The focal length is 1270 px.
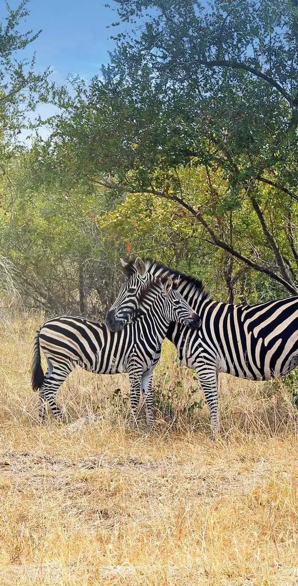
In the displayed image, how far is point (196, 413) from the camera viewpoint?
1595cm

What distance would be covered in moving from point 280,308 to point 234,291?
7214mm

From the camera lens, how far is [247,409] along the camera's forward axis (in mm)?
15469

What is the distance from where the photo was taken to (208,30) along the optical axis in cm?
1628

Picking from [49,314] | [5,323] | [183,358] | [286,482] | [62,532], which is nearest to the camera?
[62,532]

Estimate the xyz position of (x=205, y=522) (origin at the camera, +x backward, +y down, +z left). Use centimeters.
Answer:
(-912, 165, -40)

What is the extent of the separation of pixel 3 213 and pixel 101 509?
26.1m

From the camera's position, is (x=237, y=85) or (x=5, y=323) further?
(x=5, y=323)

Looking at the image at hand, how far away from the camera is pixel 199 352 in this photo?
15180 millimetres

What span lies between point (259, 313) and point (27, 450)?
3584 millimetres

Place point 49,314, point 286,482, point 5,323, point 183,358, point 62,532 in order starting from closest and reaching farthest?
point 62,532 → point 286,482 → point 183,358 → point 5,323 → point 49,314

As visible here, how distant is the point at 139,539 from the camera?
8.88 meters

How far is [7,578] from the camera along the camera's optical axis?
25.3 feet

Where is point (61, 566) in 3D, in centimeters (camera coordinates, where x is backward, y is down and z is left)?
(-783, 169, 54)

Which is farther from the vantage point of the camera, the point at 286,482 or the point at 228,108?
the point at 228,108

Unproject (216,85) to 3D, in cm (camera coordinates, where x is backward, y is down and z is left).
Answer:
(-1687, -275, -90)

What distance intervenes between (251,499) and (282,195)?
900cm

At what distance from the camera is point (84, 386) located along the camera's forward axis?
1781 centimetres

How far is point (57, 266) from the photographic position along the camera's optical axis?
3187cm

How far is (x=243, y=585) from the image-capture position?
7.45 metres

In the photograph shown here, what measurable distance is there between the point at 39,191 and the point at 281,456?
9.40m

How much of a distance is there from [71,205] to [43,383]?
47.8 ft

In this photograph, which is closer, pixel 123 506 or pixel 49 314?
pixel 123 506
